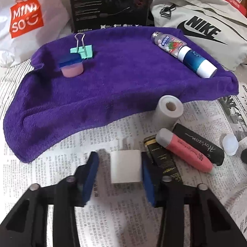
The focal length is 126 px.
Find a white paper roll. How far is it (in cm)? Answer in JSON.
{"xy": [169, 109], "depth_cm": 12.8}
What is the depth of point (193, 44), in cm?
20.7
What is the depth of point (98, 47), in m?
0.228
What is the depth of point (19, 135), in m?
0.099
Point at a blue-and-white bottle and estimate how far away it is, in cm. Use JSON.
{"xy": [198, 61], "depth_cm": 16.9}
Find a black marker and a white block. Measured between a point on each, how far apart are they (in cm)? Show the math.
Black marker: at (199, 144), depth ≈ 11.9 cm
White block: at (125, 167), depth ≈ 9.8 cm
Gap across the image ≈ 8.6 cm
Depth gap = 11.9 − 9.8 = 2.1 cm
Straight-line distance = √(gap across the image² + depth gap²) = √(8.6² + 2.1²) = 8.9 cm
